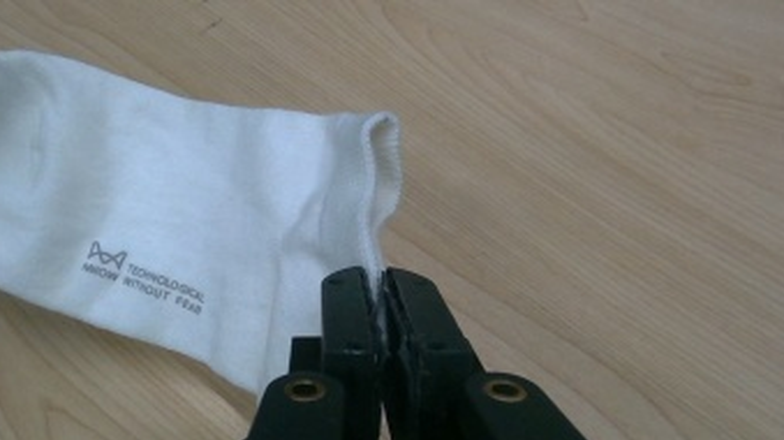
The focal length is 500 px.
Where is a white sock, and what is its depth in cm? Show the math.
Pixel: (163, 214)
Opposite edges: (112, 329), (153, 90)
Span in the image = sqrt((153 - 112)^2 + (329 - 90)^2) = 242 px
True span: about 8.0 cm
Distance from the camera = focal length * true span / span in the image = 500 * 8.0 / 242 = 16.5 cm
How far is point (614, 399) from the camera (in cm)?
15.6
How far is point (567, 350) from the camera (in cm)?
16.5
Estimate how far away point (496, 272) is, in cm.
18.1
